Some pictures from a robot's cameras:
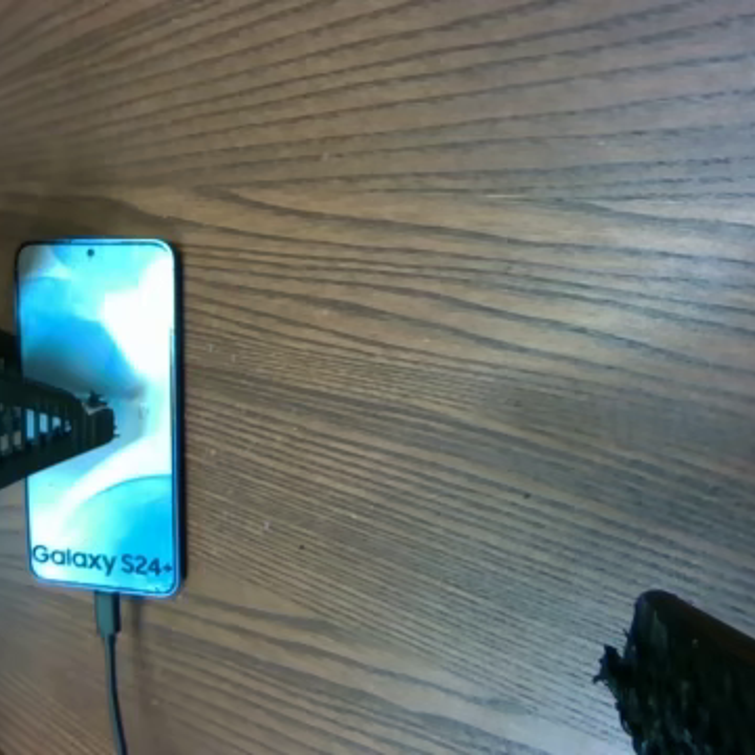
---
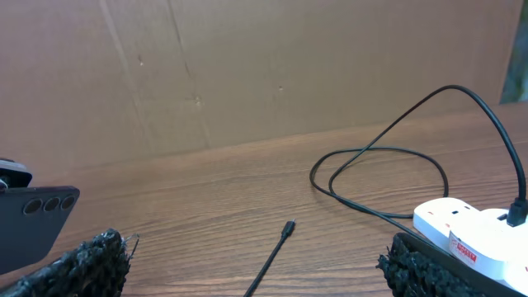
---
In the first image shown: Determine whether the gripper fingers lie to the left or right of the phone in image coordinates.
right

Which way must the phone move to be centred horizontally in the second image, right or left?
right

